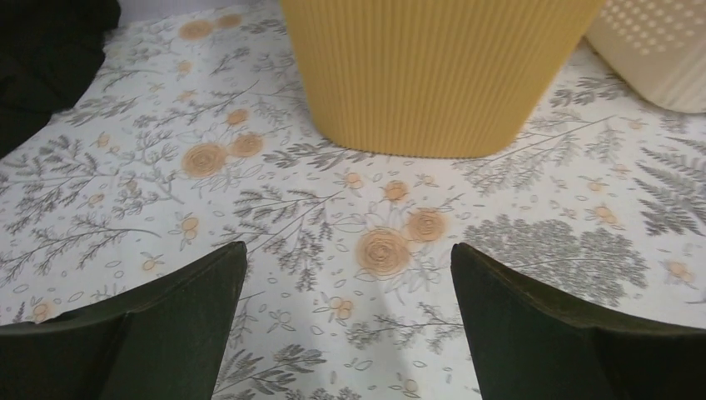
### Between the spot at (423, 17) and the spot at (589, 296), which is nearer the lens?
The spot at (423, 17).

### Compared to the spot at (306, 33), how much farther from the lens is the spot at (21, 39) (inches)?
About 4.0 in.

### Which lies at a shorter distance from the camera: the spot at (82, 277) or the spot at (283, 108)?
The spot at (82, 277).

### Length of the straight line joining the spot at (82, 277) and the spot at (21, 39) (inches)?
About 9.7 in.

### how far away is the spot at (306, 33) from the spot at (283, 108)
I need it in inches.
About 4.9 in.

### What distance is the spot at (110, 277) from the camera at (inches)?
About 10.5 in.

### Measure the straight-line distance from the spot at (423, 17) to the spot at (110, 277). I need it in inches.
About 11.1 in.

